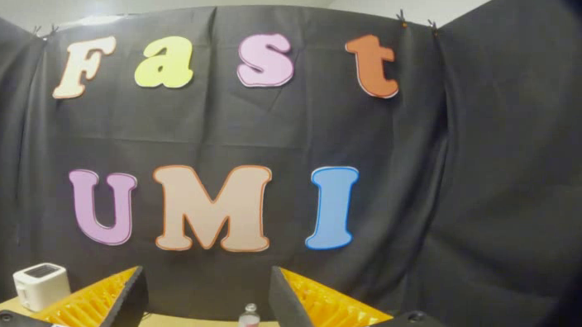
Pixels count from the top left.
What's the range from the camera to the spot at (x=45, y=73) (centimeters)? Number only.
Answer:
66
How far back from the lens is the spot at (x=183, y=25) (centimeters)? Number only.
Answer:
83
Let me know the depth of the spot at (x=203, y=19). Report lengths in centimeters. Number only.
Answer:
84
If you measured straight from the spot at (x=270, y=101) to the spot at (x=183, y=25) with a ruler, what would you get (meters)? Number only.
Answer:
0.49
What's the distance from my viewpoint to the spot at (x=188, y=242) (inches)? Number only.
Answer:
30
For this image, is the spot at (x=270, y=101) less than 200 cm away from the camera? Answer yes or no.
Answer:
Yes.
